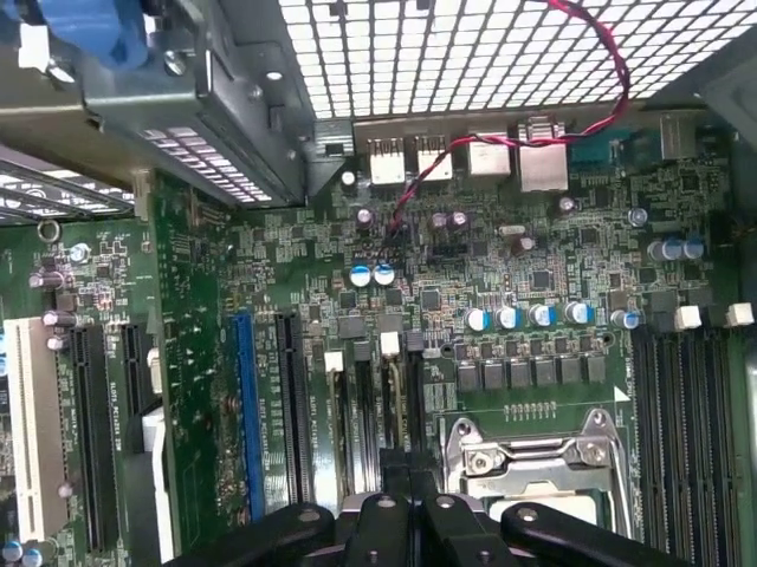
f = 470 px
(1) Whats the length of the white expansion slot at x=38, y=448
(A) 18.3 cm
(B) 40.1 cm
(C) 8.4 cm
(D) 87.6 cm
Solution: (C) 8.4 cm
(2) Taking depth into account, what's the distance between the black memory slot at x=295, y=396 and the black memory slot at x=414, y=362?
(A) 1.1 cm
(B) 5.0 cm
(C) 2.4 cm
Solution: (B) 5.0 cm
